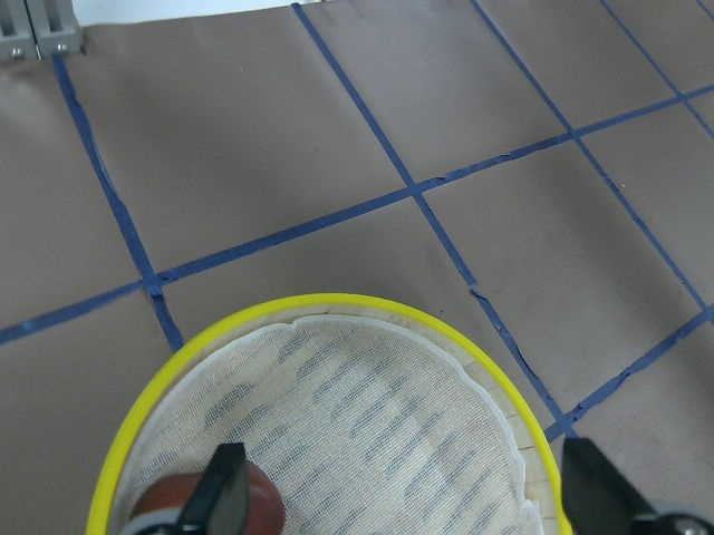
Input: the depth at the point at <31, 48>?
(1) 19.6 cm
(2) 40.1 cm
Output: 2
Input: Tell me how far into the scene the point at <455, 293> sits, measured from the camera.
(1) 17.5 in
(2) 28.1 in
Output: 1
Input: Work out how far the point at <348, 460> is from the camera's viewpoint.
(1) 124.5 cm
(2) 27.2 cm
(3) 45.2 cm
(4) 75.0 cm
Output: 2
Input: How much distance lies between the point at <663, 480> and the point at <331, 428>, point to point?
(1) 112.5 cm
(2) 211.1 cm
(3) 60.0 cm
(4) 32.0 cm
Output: 4
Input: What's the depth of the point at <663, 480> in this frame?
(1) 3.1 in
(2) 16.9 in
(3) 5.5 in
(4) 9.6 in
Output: 2
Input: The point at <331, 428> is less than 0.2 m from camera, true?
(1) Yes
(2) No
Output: 2
